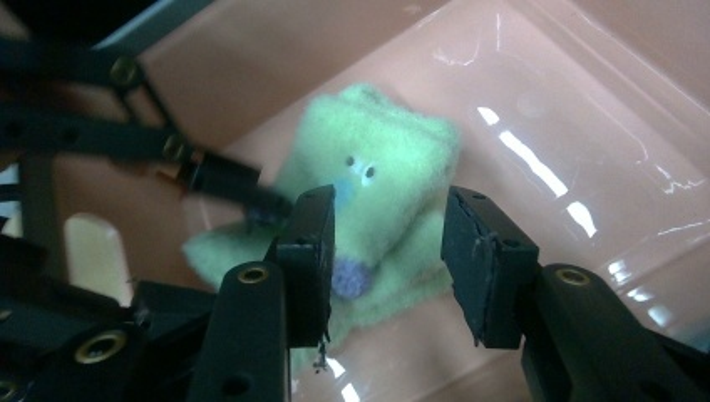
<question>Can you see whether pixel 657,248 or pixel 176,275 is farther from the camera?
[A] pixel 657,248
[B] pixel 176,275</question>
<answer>B</answer>
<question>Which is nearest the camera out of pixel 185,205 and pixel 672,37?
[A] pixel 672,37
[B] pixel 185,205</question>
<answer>A</answer>
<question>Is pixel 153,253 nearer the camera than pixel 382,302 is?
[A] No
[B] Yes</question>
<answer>A</answer>
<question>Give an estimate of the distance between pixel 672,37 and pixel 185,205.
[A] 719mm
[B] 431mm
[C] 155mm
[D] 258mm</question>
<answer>D</answer>
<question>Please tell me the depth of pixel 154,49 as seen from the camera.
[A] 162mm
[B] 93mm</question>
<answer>A</answer>
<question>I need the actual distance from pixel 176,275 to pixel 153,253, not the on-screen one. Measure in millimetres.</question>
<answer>16mm</answer>
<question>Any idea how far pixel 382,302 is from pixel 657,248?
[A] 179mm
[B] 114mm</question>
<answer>B</answer>
